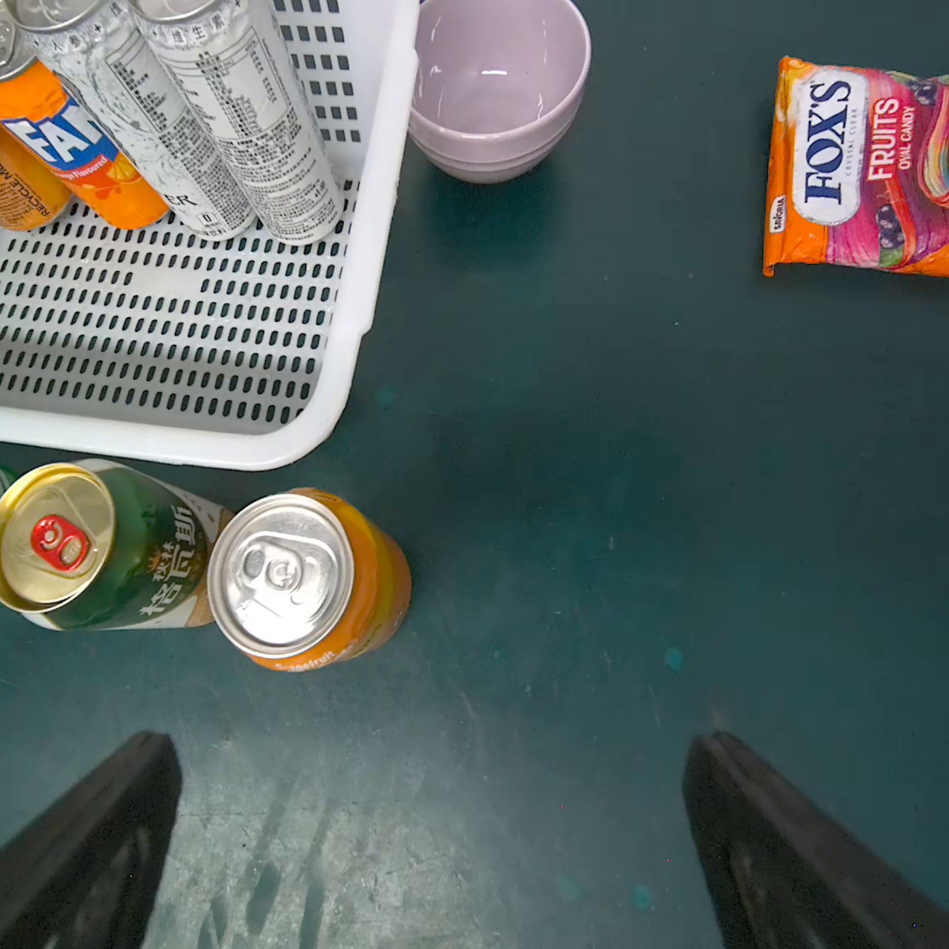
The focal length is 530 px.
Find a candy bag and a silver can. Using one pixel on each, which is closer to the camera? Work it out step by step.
Candy bag: pixel (913, 175), depth ≈ 31.1 cm
Silver can: pixel (217, 44), depth ≈ 23.3 cm
Depths: 23.3 < 31.1
Answer: silver can
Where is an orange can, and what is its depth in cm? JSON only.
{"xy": [307, 578], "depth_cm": 19.4}
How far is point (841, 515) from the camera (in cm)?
29.4
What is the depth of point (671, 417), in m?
0.317
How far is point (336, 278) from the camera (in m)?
0.357
